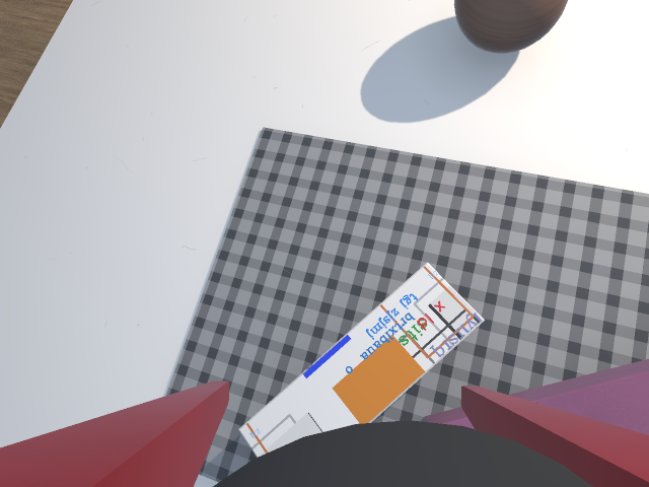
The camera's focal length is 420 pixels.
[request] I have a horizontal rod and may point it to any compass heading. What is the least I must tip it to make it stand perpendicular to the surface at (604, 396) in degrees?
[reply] 90°.
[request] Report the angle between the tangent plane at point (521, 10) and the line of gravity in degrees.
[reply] 28°.
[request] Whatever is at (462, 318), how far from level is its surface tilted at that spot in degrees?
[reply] 0°.
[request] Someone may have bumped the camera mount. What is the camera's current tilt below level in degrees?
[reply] 70°.
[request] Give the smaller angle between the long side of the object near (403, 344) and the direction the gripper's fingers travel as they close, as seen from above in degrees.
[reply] 41°.
